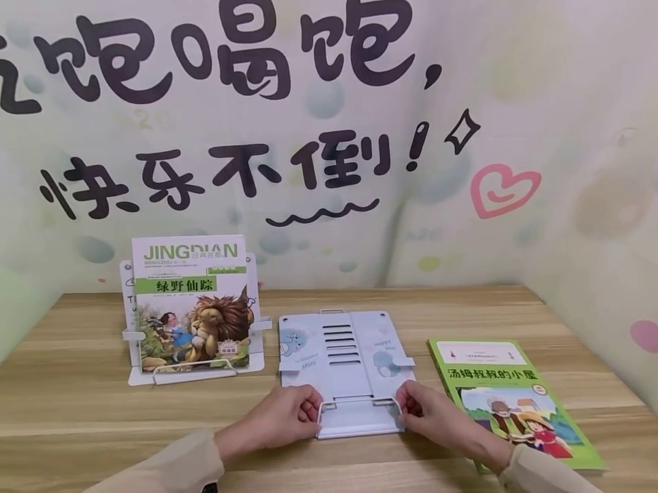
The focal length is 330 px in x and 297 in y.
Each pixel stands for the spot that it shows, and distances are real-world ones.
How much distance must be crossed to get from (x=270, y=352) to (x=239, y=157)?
1.175 feet

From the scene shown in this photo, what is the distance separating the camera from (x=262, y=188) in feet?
1.79

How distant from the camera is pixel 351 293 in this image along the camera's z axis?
0.71 metres

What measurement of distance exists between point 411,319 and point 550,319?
285mm

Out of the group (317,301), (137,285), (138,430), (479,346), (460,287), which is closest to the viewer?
(138,430)

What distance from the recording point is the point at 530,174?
609 mm

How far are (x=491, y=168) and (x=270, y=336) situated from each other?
1.666 ft

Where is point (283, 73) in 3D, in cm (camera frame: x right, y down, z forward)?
(-6.2, -25.7, 43.7)

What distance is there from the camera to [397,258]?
697mm

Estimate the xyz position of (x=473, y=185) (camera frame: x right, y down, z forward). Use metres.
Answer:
(0.262, -0.122, 0.620)

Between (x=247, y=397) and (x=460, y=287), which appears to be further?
(x=460, y=287)

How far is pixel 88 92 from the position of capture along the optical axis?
0.41 m

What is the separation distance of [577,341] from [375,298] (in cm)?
37.0

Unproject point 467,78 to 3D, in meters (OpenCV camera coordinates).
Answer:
(0.198, -0.267, 0.489)

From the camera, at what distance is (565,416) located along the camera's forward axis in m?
0.49

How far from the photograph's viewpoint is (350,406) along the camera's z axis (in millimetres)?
480

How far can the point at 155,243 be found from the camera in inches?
18.88

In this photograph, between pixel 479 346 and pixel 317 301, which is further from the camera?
pixel 317 301

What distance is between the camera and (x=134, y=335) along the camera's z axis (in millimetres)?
488

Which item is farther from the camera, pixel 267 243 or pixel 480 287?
pixel 480 287

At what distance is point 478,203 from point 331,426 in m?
0.49

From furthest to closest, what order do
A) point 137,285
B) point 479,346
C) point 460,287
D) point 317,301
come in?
point 460,287 → point 317,301 → point 479,346 → point 137,285

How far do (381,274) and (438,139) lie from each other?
31.5 cm
